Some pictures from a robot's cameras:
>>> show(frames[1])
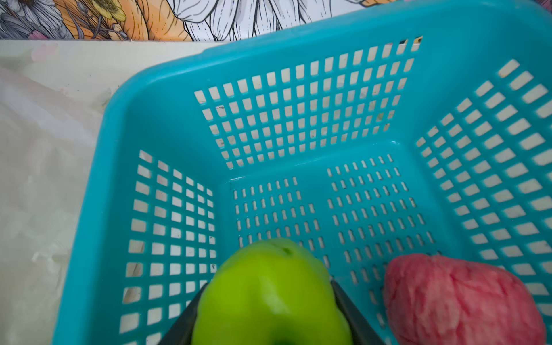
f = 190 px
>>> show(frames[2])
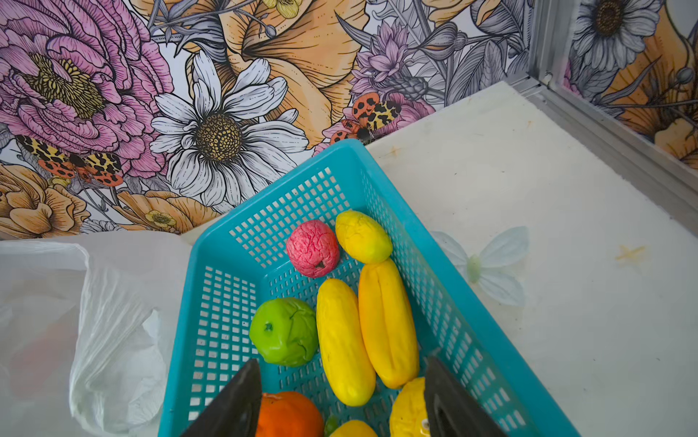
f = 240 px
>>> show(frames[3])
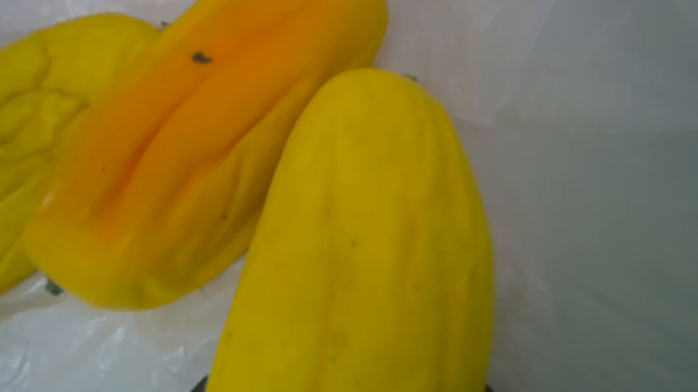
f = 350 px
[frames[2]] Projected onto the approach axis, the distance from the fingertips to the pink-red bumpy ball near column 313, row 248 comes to 0.186 m.
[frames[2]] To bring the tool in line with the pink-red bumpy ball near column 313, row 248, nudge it left.
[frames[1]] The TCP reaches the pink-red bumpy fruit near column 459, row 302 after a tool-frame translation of 0.097 m to the right, 0.009 m down and 0.001 m forward.
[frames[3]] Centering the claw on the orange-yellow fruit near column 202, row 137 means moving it 0.038 m to the left and 0.058 m up.
